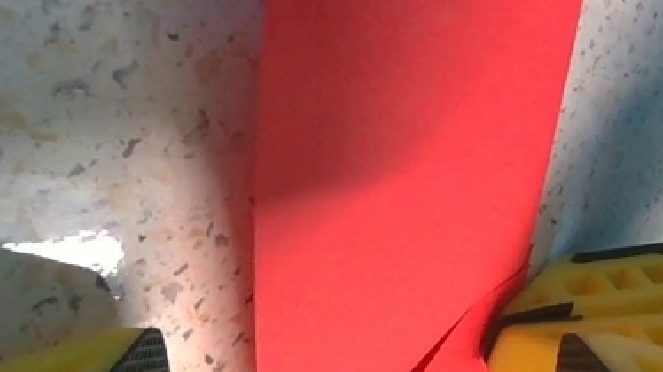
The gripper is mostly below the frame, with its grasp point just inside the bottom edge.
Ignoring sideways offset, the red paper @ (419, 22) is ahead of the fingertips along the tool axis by 0.039 m.
